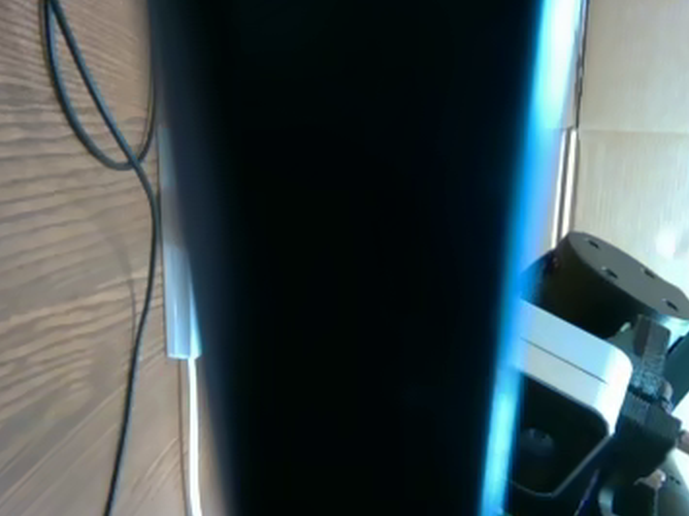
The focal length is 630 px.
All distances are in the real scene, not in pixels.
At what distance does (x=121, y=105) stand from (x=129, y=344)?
6.82 inches

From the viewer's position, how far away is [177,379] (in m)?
0.581

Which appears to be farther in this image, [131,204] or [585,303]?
[131,204]

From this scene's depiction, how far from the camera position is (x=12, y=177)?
0.331 m

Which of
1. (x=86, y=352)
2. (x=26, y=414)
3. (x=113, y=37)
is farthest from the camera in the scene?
(x=113, y=37)

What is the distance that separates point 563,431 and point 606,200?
0.830m

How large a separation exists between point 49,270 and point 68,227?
0.109 ft

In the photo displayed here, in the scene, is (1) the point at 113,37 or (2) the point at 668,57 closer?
(1) the point at 113,37

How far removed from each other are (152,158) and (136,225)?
6.0 centimetres

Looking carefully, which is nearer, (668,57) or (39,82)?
(39,82)

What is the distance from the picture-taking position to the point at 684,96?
2.852 ft

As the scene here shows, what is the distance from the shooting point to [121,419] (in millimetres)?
463

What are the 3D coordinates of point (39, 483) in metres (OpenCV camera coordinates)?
(-0.174, 0.129, 0.357)

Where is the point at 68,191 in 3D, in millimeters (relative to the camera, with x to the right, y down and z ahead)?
(-166, -40, 388)

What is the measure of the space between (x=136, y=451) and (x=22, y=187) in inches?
9.50

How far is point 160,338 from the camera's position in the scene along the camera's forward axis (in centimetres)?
53.7

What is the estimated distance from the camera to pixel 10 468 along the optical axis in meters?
0.331

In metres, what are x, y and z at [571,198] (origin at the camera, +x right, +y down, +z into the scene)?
(0.329, -0.085, 0.907)

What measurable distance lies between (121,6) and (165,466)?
373 mm

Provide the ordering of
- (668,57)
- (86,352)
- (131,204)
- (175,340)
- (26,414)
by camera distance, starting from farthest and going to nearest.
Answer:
(668,57) → (175,340) → (131,204) → (86,352) → (26,414)

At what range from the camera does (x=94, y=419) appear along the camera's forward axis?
0.422 m

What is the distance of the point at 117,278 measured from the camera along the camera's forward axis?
1.494 feet

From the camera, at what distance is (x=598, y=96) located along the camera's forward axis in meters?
0.882
